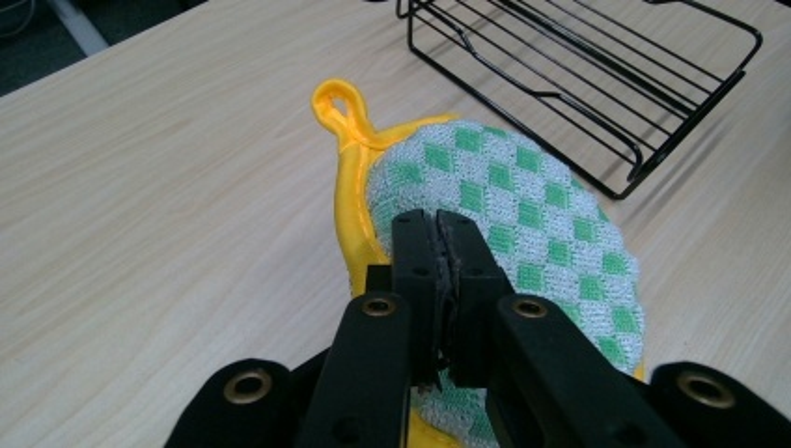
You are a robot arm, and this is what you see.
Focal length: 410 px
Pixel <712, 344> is 0.0 cm above the tabletop.
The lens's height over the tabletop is 22.2 cm.
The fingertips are 11.8 cm off the tabletop.
